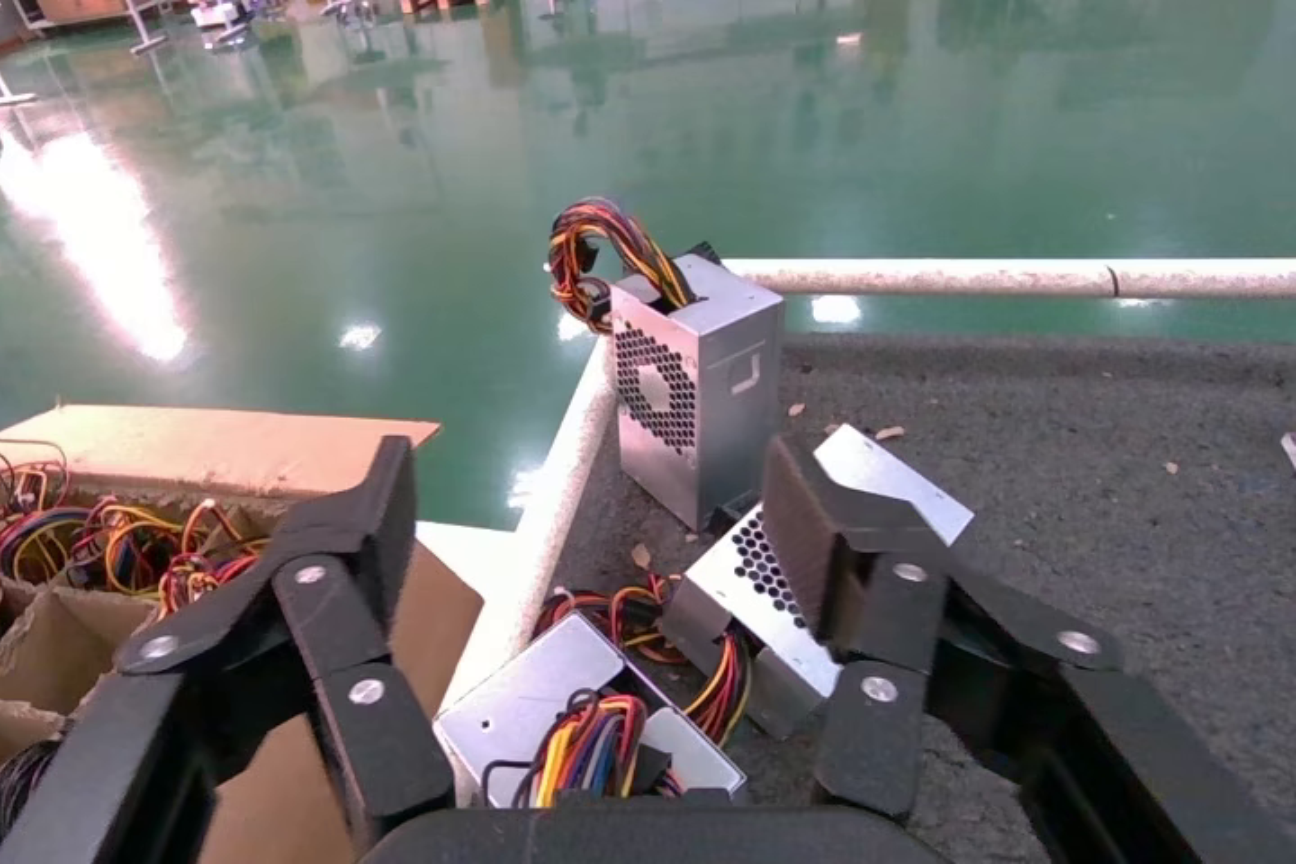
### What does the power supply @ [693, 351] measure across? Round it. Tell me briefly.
Roughly 10cm.

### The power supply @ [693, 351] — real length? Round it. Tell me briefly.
I make the power supply @ [693, 351] about 18cm.

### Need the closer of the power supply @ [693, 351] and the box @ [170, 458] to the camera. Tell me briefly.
That would be the power supply.

